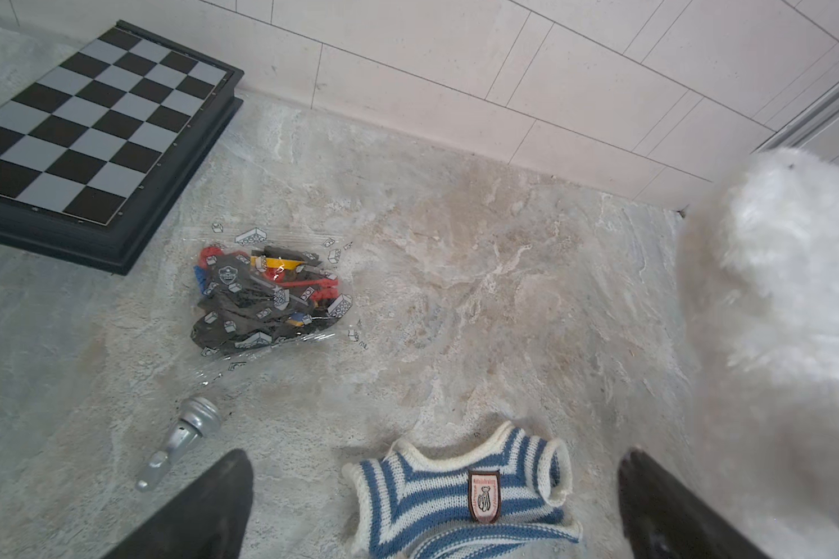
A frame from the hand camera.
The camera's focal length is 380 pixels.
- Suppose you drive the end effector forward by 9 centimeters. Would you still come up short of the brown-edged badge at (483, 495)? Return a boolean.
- true
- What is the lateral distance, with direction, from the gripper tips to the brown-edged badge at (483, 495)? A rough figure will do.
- Estimate: 0.04 meters right.
